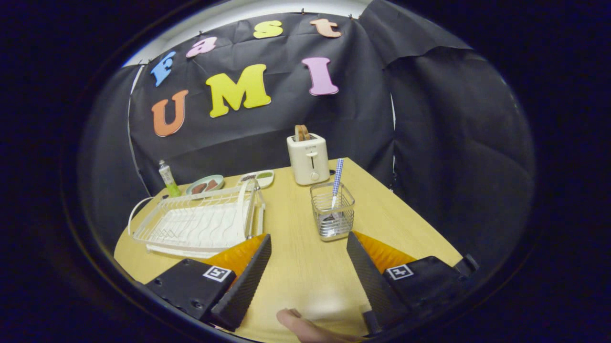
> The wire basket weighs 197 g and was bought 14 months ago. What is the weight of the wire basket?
The wire basket weighs 197 g.
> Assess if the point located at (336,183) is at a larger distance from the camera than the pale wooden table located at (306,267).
yes
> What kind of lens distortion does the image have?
Round fisheye distortion with dark corners
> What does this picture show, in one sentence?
A wide-angle view past two gripper jaws shows a wooden table with a toaster, a dish rack and a wire basket, in front of a black backdrop with colourful letters.
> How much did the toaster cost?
The photo can't tell.
